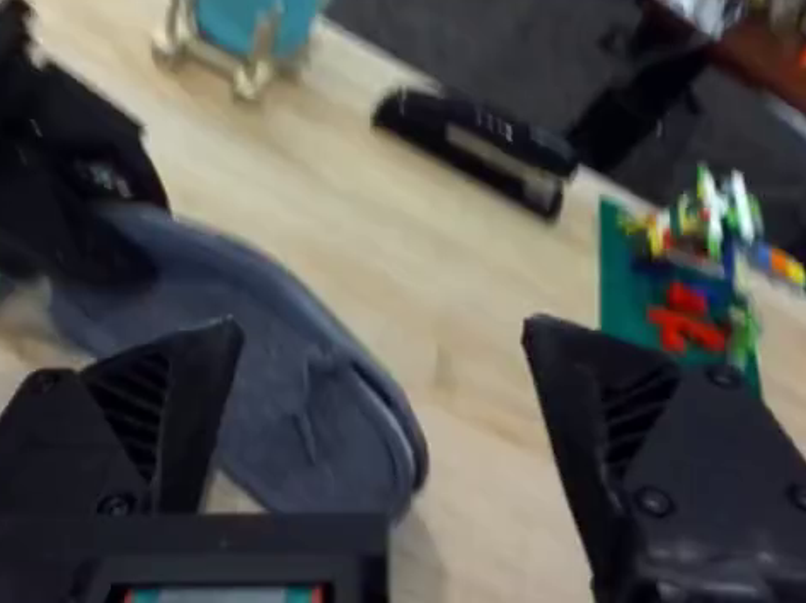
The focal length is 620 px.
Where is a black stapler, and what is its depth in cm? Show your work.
Position in the image: (508, 152)
Endpoints: (393, 92), (563, 183)
Span in pixels = sqrt((563 - 393)**2 + (183 - 92)**2) = 193 px
Actual span ~ 16.0 cm
Depth = focal length * actual span / span in pixels = 620 * 16.0 / 193 = 51.4 cm
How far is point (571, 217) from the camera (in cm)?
56.1
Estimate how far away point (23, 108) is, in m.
0.260
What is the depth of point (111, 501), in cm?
10.9
